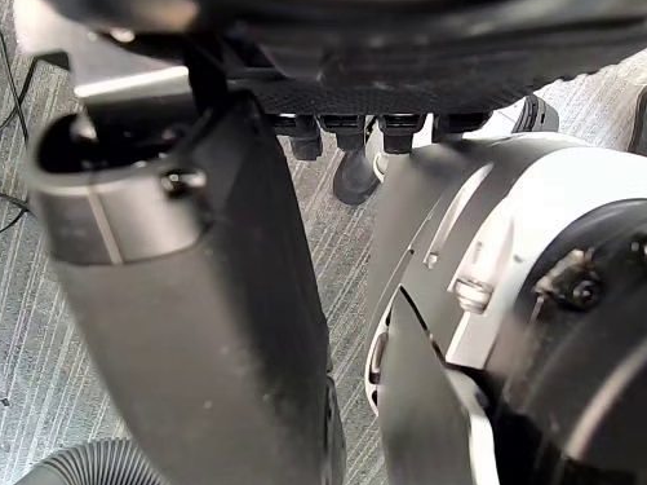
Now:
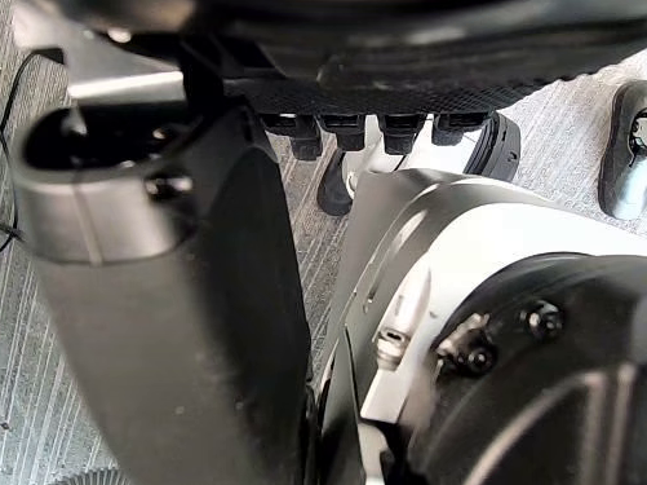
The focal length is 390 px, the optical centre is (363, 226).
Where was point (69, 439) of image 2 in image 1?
[69, 418]
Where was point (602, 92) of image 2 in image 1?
[627, 91]
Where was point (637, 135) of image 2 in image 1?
out of view
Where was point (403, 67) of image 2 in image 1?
on the gripper
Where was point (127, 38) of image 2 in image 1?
on the gripper
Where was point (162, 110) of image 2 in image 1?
on the gripper
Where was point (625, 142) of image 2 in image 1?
out of view
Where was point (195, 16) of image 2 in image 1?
on the gripper
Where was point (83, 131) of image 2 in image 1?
on the gripper
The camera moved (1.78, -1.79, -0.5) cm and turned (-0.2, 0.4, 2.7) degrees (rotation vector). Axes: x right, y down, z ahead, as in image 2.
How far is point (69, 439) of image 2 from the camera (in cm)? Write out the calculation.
Match in image 1: (69, 418)
Lens distortion: small
Without the rotation = (69, 418) rotated by (0.2, -0.4, -2.7) degrees = (75, 431)
Parallax in y = 431 − 439 = -8 px, too small to triangulate
Depth by eye ≈ 78.5 cm
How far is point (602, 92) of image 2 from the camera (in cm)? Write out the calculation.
Match in image 1: (627, 91)
Lens distortion: small
Without the rotation = (627, 91) rotated by (0.2, -0.4, -2.7) degrees = (617, 78)
Parallax in x = 617 − 602 = 15 px
Pixels from centre = 617 − 363 = 254 px
Depth = (focal length × move right − pixels from centre × move ahead) / parallax = (390 × 1.78 − 254 × (-0.5)) / 15 = (694.2 − (-127)) / 15 = 821.2 / 15 = 54.7 cm
